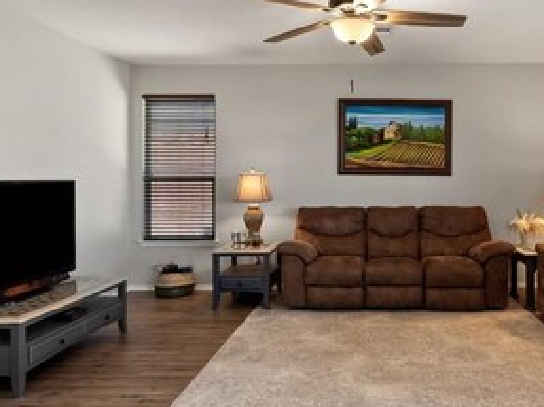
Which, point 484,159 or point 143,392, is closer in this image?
point 143,392

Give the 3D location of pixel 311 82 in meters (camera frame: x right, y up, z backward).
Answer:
(0.51, 1.40, -5.54)

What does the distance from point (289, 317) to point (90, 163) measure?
8.06 feet

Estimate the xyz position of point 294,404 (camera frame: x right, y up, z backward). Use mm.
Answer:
(162, -1117, -2819)

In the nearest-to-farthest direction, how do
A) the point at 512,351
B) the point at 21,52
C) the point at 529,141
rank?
the point at 512,351
the point at 21,52
the point at 529,141

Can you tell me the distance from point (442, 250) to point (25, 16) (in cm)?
425

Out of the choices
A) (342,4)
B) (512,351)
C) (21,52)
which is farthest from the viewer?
(21,52)

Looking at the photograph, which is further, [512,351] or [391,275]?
[391,275]

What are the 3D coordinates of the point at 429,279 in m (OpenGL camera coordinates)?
(1.53, -0.72, -4.50)

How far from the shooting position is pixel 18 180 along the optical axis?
390 centimetres

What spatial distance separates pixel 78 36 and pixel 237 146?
6.21 feet

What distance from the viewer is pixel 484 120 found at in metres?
5.22

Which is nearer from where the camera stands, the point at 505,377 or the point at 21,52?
the point at 505,377

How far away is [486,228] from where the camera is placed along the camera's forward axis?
493 cm

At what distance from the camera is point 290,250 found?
478 centimetres

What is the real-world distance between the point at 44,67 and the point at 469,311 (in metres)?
4.30

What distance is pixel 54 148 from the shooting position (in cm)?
463

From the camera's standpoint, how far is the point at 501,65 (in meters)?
5.15

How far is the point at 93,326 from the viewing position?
12.9ft

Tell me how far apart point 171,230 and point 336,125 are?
226cm

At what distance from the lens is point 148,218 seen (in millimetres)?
6039

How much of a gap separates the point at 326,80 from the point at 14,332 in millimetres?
3786

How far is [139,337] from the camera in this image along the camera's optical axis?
13.9ft
